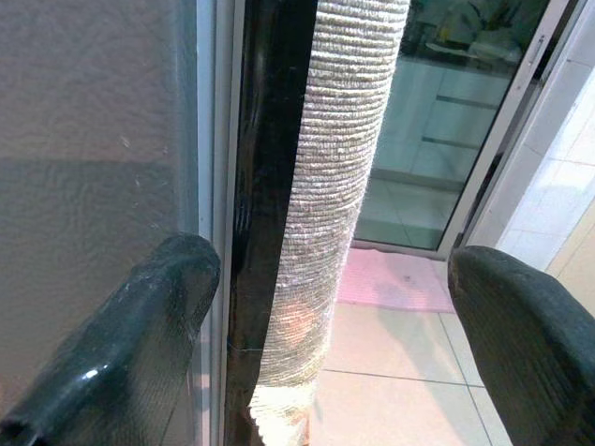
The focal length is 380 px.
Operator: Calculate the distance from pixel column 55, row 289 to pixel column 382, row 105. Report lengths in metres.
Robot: about 0.116m
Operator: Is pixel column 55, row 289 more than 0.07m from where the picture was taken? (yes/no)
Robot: yes
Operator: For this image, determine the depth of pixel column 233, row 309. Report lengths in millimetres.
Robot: about 115mm
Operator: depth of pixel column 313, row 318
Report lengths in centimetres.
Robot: about 12.5cm
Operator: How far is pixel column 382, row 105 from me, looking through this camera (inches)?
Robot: about 3.5in
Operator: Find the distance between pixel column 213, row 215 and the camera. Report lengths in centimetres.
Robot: about 10.7cm
